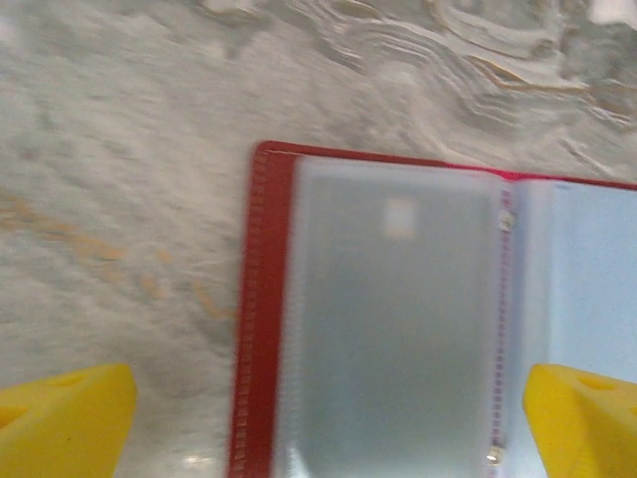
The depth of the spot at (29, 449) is 2.5 in.
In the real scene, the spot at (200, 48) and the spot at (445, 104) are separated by 3.1 in, point to point.
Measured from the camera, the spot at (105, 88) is 4.4 in away.
